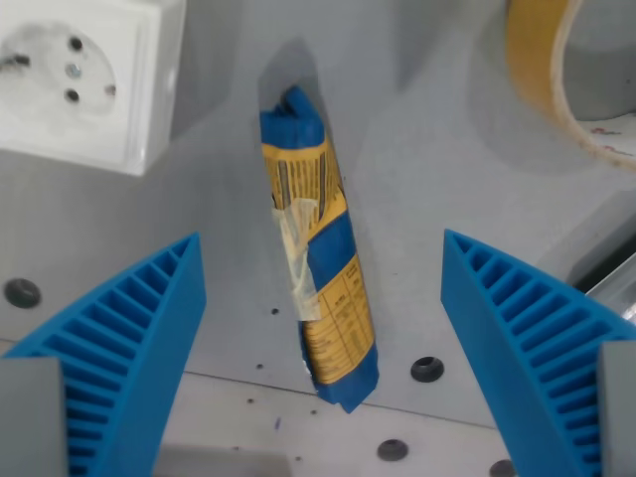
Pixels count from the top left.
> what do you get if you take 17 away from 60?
60 minus 17 is 43.
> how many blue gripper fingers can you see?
there are two blue gripper fingers.
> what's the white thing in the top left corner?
a power socket
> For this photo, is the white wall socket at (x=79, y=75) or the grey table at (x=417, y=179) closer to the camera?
white wall socket
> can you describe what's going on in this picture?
a gripper with two ribbed blue fingers is over a grey surface with dark round holes in it. between the fingers is a crumpled blue and yellow wrapper, with a white socket at the top left and a roll of tape at the top right. something metallic is partly in view at the right edge.
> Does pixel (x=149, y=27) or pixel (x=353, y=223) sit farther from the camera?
pixel (x=353, y=223)
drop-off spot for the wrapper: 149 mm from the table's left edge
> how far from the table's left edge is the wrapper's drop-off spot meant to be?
149 mm
